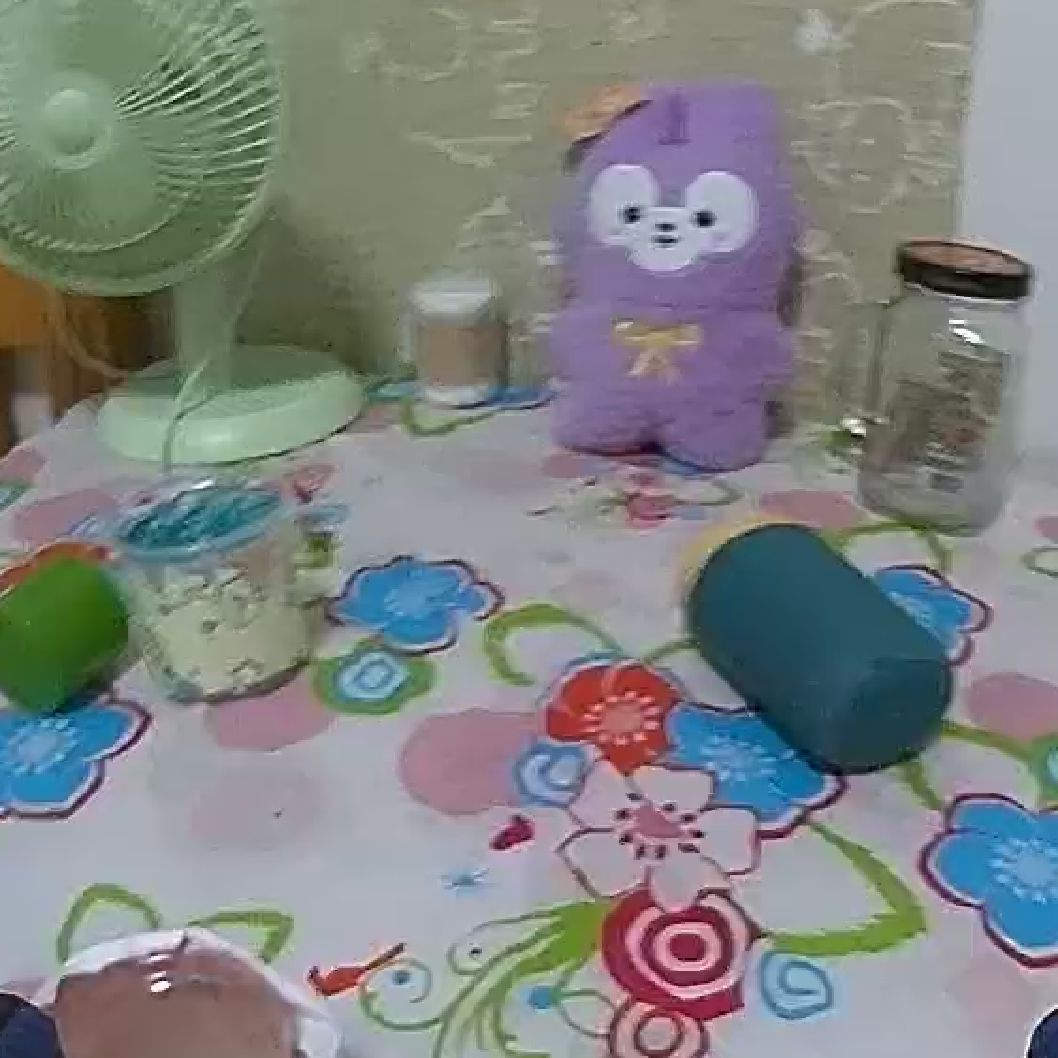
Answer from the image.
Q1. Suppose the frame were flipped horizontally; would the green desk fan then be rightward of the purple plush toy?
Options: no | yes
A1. yes

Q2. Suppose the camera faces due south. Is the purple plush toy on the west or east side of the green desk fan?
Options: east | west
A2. west

